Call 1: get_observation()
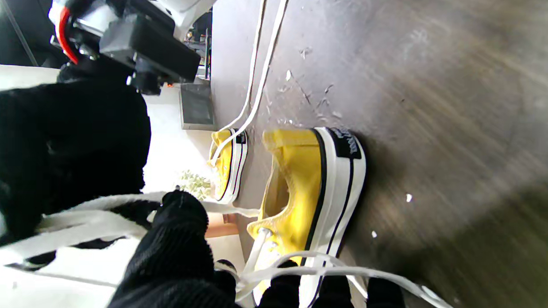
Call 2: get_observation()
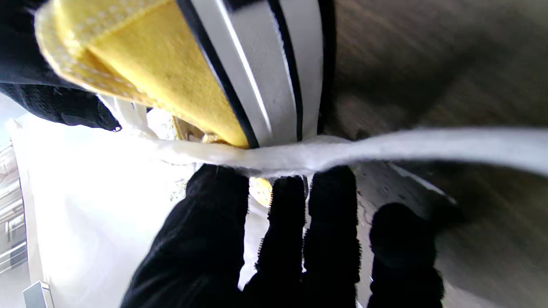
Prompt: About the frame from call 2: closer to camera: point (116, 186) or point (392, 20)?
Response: Point (392, 20)

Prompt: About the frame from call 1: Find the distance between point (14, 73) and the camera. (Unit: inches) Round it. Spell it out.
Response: Twenty-nine inches

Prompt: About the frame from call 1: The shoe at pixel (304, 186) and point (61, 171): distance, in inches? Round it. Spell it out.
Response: Six inches

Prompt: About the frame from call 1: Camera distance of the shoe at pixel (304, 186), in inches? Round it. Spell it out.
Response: Six inches

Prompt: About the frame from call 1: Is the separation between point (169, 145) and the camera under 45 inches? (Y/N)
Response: Y

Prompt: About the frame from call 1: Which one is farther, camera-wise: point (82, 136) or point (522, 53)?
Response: Point (82, 136)

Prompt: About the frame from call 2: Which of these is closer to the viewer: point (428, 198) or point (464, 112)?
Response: Point (464, 112)

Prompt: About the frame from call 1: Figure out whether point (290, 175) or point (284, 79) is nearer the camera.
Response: Point (290, 175)

